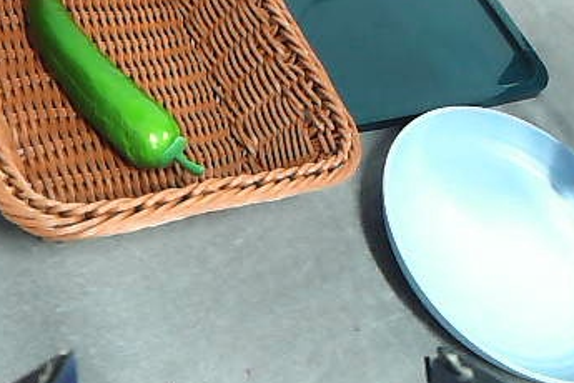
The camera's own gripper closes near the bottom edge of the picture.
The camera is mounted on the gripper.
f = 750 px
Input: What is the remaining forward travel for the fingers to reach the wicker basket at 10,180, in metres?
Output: 0.18 m.
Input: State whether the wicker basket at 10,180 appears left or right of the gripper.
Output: Left.
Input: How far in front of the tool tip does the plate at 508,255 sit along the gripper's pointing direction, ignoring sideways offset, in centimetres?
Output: 34 cm.
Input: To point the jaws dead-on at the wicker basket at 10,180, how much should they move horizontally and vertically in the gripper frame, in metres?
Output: Left: 0.10 m, down: 0.02 m.
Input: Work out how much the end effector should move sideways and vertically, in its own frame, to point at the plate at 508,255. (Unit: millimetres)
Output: Right: 163 mm, down: 119 mm.
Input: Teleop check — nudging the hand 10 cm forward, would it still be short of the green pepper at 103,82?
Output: Yes.
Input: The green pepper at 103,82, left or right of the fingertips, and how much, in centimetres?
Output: Left: 8 cm.
